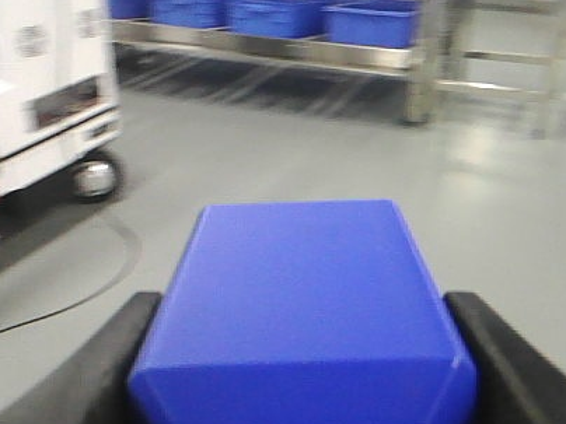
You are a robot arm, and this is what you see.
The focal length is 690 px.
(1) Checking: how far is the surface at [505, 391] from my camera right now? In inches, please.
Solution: approximately 3.6 inches
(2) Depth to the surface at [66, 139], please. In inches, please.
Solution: approximately 84.7 inches
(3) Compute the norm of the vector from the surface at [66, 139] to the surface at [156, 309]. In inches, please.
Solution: approximately 84.6 inches
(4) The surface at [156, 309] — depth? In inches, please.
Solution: approximately 4.5 inches
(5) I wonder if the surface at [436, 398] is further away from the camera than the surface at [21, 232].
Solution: no
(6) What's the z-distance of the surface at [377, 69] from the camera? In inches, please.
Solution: approximately 111.2 inches
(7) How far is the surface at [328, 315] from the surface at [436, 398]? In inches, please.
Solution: approximately 0.8 inches
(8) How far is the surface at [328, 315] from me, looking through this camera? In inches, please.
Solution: approximately 4.1 inches
